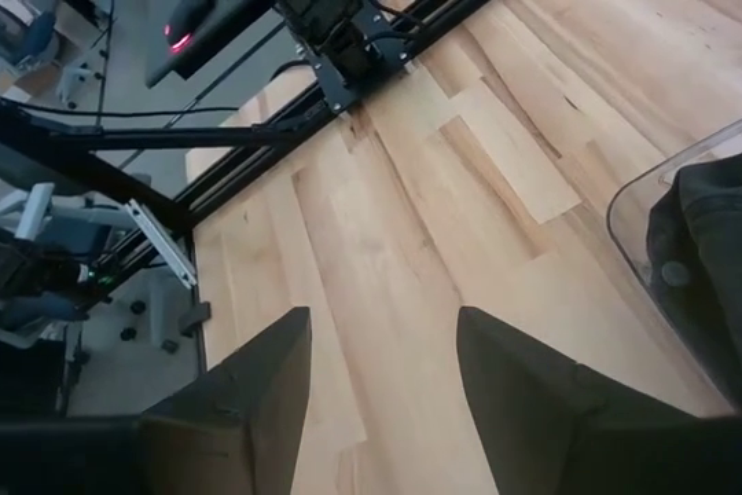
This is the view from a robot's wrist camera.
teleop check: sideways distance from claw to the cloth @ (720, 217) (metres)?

right 0.191 metres

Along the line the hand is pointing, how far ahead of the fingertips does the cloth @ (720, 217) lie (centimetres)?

roughly 13.3 centimetres

